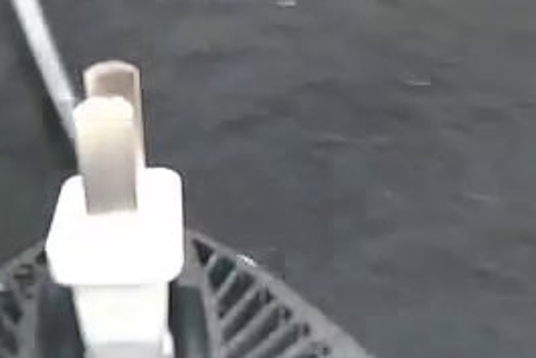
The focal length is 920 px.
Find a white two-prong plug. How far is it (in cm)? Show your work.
Position in the image: (114, 203)
Edges: (53, 278), (174, 278)
Size in the image = 174 - 53 = 121 px
Physical size ~ 1.4 cm
Distance = focal length * physical size / size in the image = 920 * 1.4 / 121 = 10.6 cm
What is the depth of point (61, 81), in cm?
17.3
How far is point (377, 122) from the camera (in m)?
0.19
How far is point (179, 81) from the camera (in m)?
0.18
